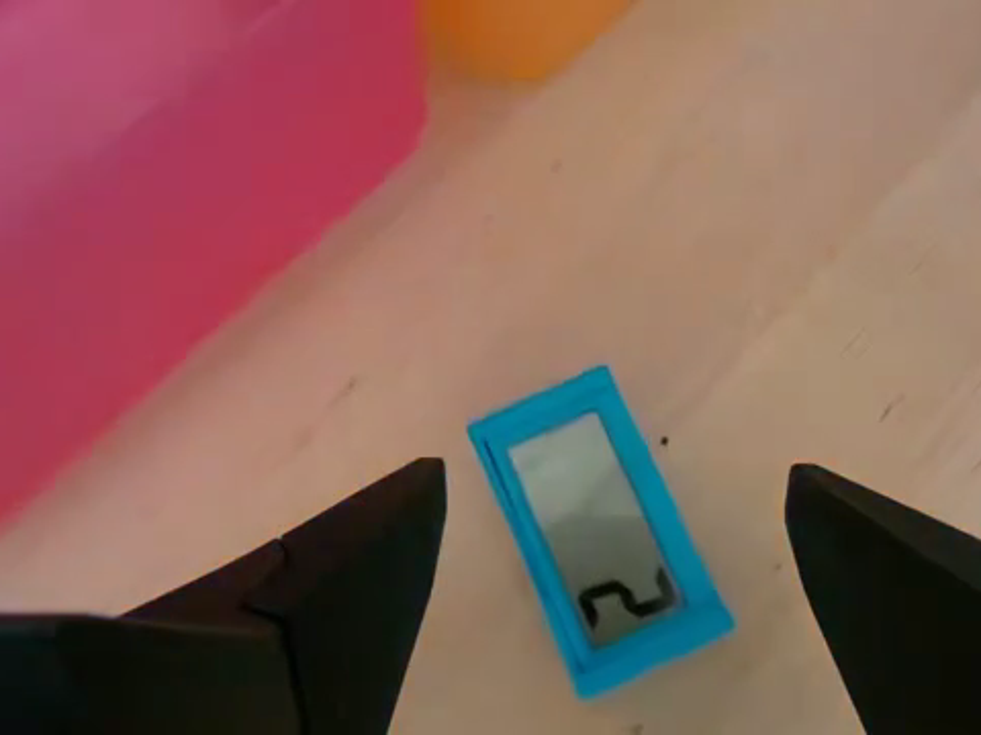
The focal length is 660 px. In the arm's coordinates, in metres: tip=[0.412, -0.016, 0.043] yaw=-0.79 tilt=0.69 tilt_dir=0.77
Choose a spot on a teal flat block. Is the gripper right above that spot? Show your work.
Teal flat block: pixel (595, 535)
Where the gripper would land: (596, 519)
Error right in the picture ≈ -0.001 m
Error up in the picture ≈ -0.004 m
Picture right, in the arm's axes = (cos(yaw), sin(yaw)) = (cos(-0.79), sin(-0.79)) = (0.704, -0.710)
Picture up, in the arm's axes = (-sin(yaw), cos(yaw)) = (0.710, 0.704)
Move = error right × picture right + error up × picture up = -0.001 × (0.704, -0.710) + (-0.004) × (0.710, 0.704) = (-0.004, -0.002) m
Goal = tip + move = (0.412, -0.016) + (-0.004, -0.002) = (0.408, -0.018) m
Distance to move = √((-0.004)² + (-0.002)²) = 0.004 m
Lined up (within 0.02 m)? 0.004 < 0.02, so yes
